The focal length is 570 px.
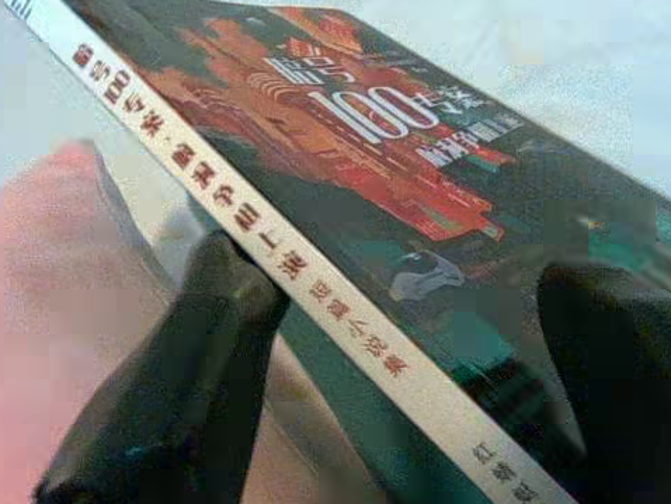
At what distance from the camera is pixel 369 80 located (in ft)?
0.64

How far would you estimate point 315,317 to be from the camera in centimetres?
9.2

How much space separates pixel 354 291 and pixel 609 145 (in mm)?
175

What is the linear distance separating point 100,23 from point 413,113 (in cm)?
10.3

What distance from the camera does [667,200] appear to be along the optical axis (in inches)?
7.81

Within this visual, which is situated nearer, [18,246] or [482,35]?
[18,246]

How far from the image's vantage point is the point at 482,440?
8.1 centimetres

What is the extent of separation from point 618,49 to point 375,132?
140 mm

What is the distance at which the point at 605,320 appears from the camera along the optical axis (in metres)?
0.08

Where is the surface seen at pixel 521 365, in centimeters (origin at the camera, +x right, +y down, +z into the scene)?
(3.2, 2.0, 9.8)

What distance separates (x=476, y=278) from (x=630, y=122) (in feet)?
0.47

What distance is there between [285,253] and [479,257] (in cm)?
5.5

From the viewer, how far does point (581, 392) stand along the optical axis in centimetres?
8.6

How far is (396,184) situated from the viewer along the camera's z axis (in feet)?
0.47

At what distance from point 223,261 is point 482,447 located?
4.7 centimetres

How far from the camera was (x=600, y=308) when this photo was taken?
8.0 cm

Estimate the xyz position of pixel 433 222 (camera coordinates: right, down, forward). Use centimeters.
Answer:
(2.3, -0.7, 13.3)

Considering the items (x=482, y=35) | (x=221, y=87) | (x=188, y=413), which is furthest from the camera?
(x=482, y=35)

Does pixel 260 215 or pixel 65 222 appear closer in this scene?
pixel 260 215

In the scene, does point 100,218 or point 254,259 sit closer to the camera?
point 254,259

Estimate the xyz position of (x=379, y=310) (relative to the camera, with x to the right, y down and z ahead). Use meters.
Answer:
(0.007, 0.009, 0.087)

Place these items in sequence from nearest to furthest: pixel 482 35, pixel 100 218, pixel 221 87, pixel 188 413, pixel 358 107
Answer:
pixel 188 413, pixel 221 87, pixel 358 107, pixel 100 218, pixel 482 35

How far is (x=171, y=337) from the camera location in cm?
7.2
